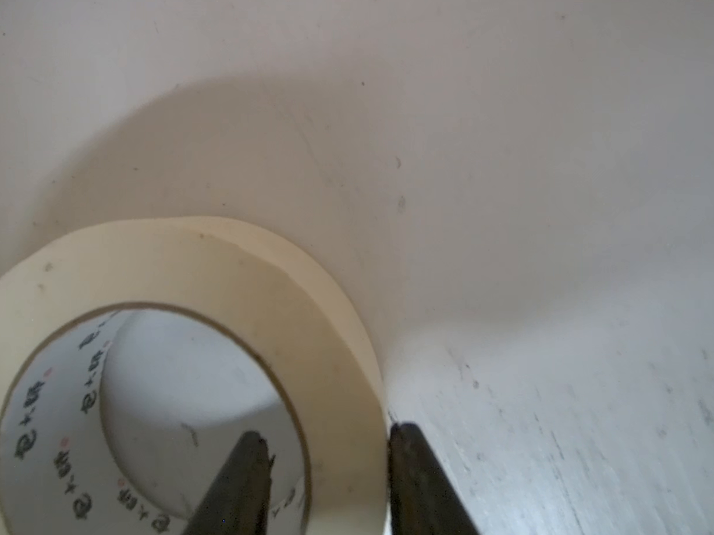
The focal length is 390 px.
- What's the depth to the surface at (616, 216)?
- 12.4 centimetres
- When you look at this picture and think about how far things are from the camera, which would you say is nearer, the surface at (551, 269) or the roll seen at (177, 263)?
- The roll seen at (177, 263)
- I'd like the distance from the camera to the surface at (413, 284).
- 12.6 centimetres
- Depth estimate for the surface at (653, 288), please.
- 12.5 centimetres
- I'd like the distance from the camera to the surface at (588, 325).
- 12.6 centimetres
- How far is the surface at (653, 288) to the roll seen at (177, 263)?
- 13.3 centimetres
